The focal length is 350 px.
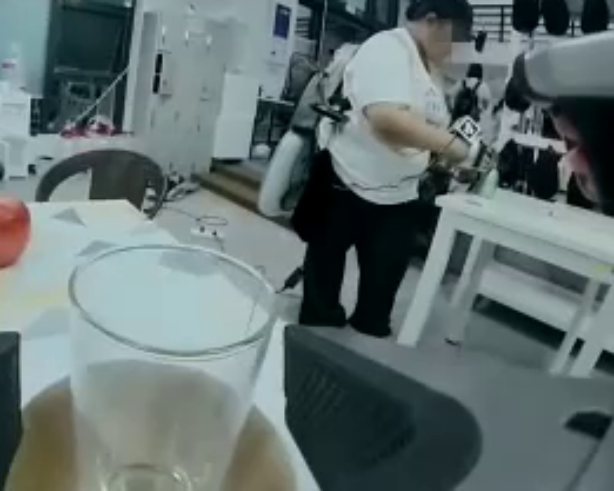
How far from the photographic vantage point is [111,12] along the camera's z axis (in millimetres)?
3013

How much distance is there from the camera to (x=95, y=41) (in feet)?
9.864

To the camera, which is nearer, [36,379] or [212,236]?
[36,379]

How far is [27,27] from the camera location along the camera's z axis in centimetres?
235.8

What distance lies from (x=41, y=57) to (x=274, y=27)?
330.3cm

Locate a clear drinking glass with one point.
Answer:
(170,405)

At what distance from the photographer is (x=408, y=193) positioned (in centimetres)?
140.0

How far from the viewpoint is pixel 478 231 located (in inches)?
41.81

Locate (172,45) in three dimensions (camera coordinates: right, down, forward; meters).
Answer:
(-1.230, -2.006, 3.013)

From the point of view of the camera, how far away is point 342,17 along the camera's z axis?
606.7cm

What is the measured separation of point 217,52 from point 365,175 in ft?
9.882

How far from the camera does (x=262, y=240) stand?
272.5 centimetres

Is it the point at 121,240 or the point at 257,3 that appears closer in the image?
the point at 121,240

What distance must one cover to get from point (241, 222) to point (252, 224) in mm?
101

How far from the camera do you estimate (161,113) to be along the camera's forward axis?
10.540 ft

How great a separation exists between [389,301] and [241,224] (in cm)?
160.0

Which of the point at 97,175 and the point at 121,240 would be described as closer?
the point at 121,240

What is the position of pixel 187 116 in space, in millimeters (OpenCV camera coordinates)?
(-1215, -1371, 3462)
